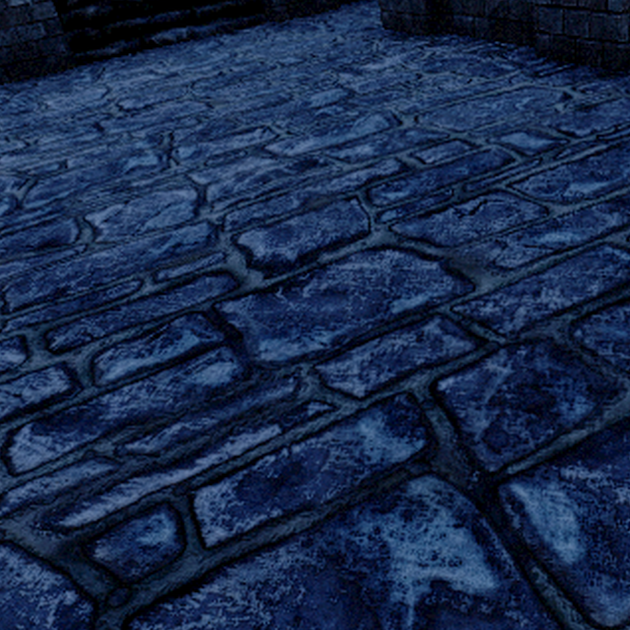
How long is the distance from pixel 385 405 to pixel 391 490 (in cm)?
35

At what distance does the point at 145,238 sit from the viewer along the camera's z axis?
3.41m

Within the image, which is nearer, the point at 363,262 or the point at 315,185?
the point at 363,262

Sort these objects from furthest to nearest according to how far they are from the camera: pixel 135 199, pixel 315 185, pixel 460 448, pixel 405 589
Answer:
pixel 135 199
pixel 315 185
pixel 460 448
pixel 405 589

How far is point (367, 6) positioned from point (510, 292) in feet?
26.5

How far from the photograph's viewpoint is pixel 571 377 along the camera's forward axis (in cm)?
184

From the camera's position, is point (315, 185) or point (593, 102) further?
point (593, 102)

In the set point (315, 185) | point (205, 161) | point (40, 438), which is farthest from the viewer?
point (205, 161)

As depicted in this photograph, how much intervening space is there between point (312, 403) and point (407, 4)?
611cm

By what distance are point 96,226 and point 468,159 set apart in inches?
82.3

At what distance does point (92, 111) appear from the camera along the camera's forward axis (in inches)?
247

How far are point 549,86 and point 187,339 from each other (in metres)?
3.40

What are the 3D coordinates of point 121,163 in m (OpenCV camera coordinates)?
(-1.30, -1.02, 4.66)

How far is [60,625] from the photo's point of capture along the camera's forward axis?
4.92 feet

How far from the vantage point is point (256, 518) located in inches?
64.8

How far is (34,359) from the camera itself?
258 cm

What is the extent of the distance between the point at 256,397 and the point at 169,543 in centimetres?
58

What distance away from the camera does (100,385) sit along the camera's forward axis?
7.65 feet

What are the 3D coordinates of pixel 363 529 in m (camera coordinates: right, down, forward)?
(0.12, 0.54, 1.53)

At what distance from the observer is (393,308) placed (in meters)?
2.38

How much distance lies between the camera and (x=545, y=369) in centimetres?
190

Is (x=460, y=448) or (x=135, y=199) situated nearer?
(x=460, y=448)

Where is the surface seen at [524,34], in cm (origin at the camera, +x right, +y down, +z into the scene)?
(186, -245, 560)
